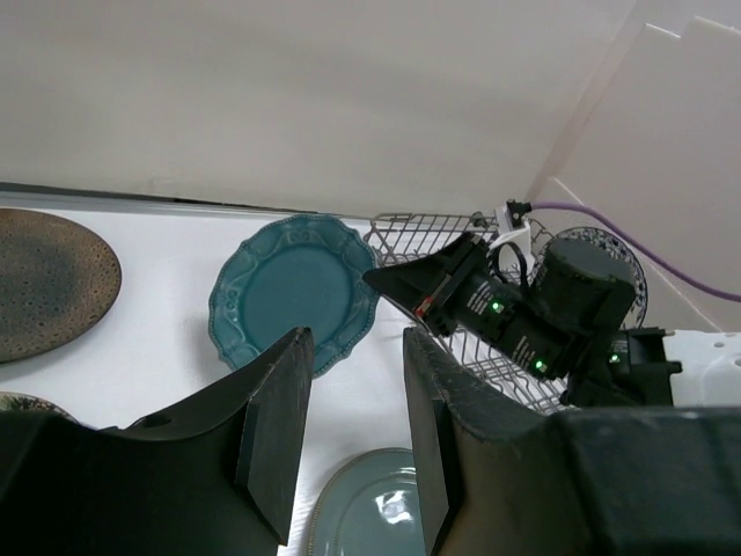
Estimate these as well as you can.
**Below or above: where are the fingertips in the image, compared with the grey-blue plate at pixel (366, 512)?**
In the image, the fingertips are above the grey-blue plate at pixel (366, 512).

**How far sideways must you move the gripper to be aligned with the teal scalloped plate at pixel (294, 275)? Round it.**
8 cm to the left or so.

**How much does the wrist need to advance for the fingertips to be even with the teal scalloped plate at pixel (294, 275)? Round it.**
The teal scalloped plate at pixel (294, 275): 24 cm.

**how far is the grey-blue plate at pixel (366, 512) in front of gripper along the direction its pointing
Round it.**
The grey-blue plate at pixel (366, 512) is 3 cm ahead.

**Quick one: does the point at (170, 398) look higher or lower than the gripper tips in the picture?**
The point at (170, 398) is lower in the picture.

